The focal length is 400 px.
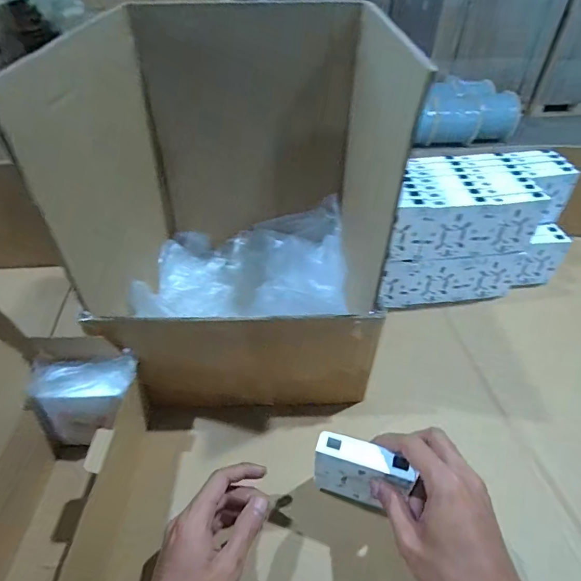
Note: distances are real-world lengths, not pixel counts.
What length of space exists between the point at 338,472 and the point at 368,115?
45.5 cm

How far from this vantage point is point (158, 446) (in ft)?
1.51

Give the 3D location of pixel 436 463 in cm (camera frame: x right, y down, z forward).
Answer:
(11.2, 13.3, 30.9)

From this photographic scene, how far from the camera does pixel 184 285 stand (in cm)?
60.8

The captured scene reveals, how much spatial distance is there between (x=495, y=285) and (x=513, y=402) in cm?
20.7

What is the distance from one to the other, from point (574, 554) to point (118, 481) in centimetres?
46.5

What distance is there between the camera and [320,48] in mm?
510

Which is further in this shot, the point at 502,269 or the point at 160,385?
the point at 502,269

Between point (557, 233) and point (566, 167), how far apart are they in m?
0.10

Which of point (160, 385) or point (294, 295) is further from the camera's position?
point (294, 295)

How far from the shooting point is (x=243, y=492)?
37.1 centimetres

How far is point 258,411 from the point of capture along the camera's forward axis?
1.589 feet

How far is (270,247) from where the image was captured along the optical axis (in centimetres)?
64.6

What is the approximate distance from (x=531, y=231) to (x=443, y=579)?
48.5 centimetres

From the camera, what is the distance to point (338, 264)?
636 mm

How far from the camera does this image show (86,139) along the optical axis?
0.41m

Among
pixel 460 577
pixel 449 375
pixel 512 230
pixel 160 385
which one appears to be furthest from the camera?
pixel 512 230

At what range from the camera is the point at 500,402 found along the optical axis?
50.8cm

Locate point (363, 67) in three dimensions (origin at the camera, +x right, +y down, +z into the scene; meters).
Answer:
(0.093, -0.284, 0.526)

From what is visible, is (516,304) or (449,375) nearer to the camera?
(449,375)

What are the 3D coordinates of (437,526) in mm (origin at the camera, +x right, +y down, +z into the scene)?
(104, 167, 283)

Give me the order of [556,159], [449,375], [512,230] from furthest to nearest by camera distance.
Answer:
[556,159] → [512,230] → [449,375]

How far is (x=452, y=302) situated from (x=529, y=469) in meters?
0.27
